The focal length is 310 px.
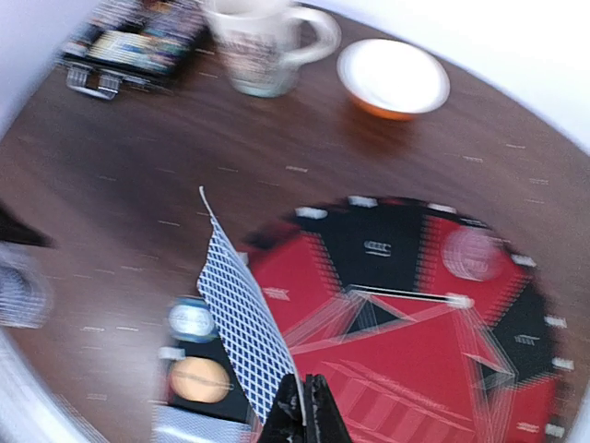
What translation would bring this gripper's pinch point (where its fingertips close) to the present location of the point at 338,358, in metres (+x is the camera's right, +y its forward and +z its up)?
(0.037, 0.196, -0.083)

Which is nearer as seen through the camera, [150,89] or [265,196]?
[265,196]

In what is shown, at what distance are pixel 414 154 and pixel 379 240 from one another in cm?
11.9

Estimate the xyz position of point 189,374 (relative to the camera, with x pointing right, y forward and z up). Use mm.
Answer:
(-112, 280, -159)

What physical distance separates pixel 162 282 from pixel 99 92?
0.329m

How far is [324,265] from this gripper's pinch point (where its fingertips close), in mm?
225

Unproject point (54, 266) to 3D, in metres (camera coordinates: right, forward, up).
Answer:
(-0.320, 0.320, -0.062)

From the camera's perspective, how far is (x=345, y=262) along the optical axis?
316mm

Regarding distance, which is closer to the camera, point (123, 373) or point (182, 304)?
point (182, 304)

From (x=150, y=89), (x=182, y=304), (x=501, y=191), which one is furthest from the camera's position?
(x=150, y=89)

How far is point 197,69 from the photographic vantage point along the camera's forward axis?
404mm

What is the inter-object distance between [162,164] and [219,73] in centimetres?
15.5

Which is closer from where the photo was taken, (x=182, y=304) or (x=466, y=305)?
(x=182, y=304)

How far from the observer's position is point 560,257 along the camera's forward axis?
31.2cm

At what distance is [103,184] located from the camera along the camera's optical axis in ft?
1.156

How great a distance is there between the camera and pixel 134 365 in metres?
0.286

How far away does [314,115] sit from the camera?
1.225 feet

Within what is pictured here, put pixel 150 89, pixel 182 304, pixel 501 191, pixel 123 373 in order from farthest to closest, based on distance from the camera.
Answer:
pixel 150 89
pixel 501 191
pixel 123 373
pixel 182 304

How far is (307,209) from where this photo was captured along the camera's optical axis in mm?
335

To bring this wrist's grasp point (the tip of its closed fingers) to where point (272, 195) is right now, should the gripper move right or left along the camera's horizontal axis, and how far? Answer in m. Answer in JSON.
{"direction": "left", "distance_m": 0.031}

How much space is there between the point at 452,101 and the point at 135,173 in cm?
43.5

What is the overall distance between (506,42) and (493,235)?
276mm

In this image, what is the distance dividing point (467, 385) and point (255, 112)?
0.407m

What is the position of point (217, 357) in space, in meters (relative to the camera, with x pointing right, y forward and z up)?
(-0.083, 0.288, -0.140)

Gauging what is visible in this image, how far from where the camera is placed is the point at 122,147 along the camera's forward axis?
36.9cm

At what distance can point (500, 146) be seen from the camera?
360 mm

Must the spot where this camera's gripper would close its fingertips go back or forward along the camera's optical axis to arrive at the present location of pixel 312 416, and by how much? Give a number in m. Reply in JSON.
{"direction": "back", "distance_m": 0.024}
